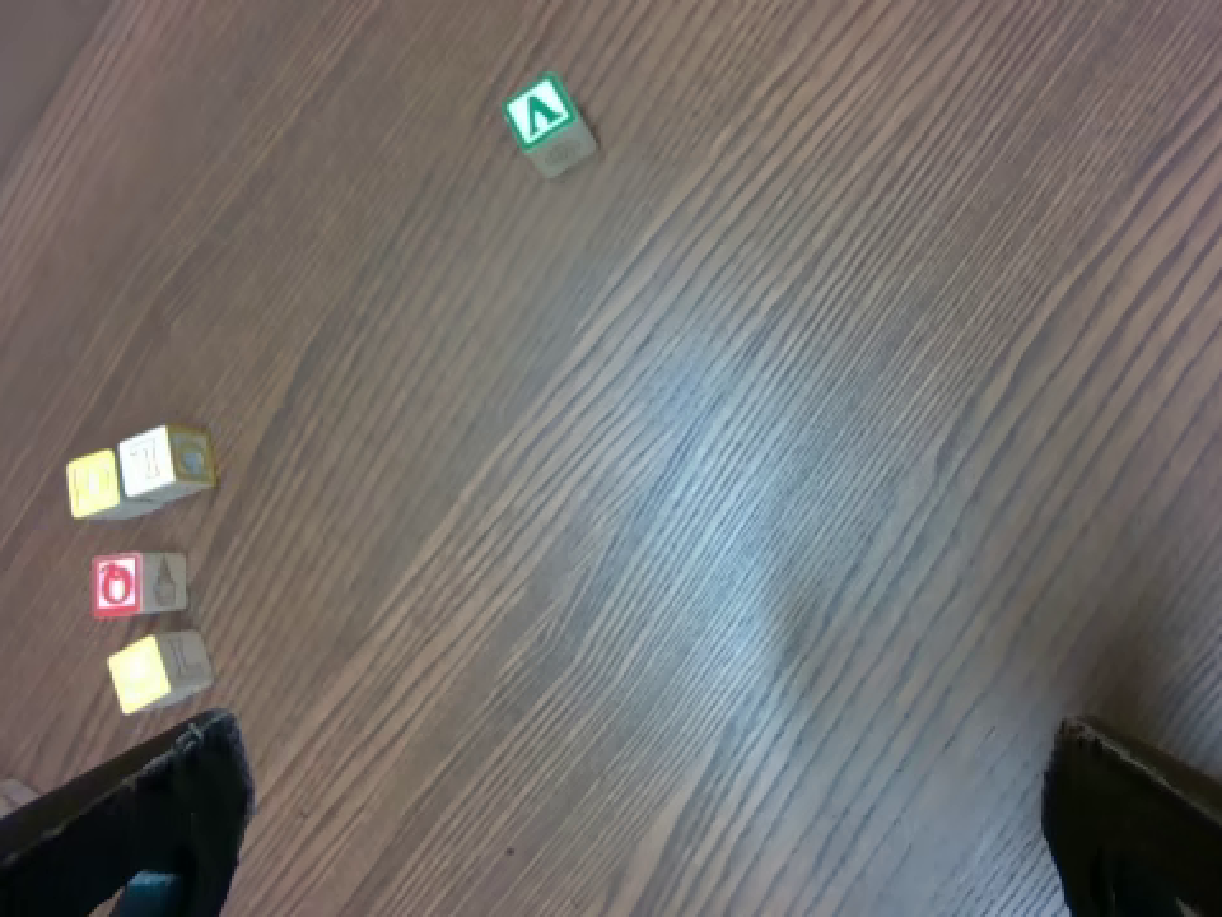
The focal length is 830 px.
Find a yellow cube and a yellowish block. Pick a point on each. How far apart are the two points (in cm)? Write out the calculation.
Yellow cube: at (98, 495), depth ≈ 41.9 cm
Yellowish block: at (159, 666), depth ≈ 39.7 cm
Difference in the image plane ≈ 9.3 cm
Depth difference = 41.9 - 39.7 = 2.2 cm
Distance = √(difference in the image plane² + depth difference²) = √(9.3² + 2.2²) = 9.6 cm
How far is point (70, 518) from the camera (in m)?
0.460
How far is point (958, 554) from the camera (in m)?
0.340
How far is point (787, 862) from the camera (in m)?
0.344
